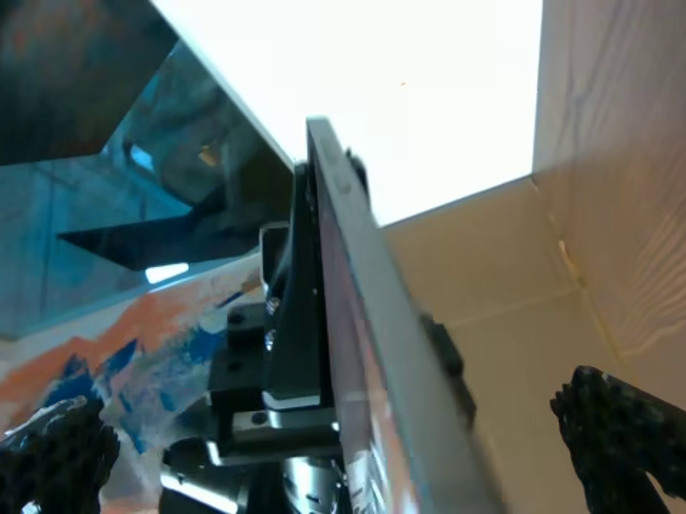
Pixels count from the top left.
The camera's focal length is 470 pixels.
### Estimate depth: pixel (26, 284). Write numbers in words.
ninety-two centimetres

### Taking depth into account, what's the distance between pixel (26, 284) and pixel (332, 63)? Write numbers in words.
eighty centimetres

### Camera distance of pixel (332, 63)? Write numbers in words.
fifty-four centimetres

### From pixel (666, 269), how far is pixel (225, 133)? Write numbers in words.
fifty-four centimetres

### So how far away from us is pixel (666, 269) in this picture? Write numbers in words.
forty-five centimetres

### depth of pixel (225, 133)
Write numbers in words.
sixty-five centimetres

### What's the depth of pixel (568, 184) in this frame? Write numbers in words.
sixty-six centimetres

